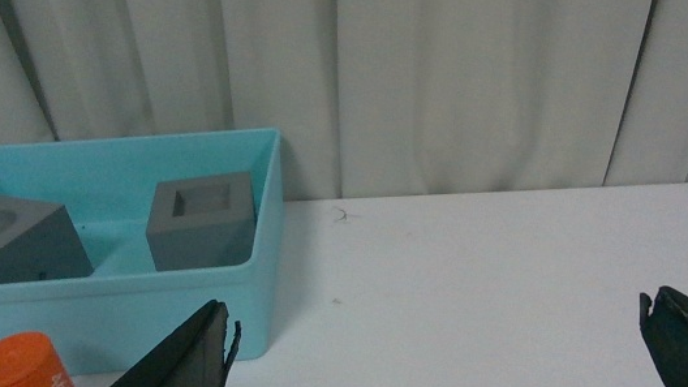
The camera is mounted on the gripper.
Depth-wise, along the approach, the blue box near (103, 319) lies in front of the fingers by 19.7 centimetres.
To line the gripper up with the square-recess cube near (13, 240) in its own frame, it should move 30.7 centimetres to the left and 17.9 centimetres down.
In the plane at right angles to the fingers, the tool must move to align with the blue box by 20.4 centimetres to the left and 19.8 centimetres down.
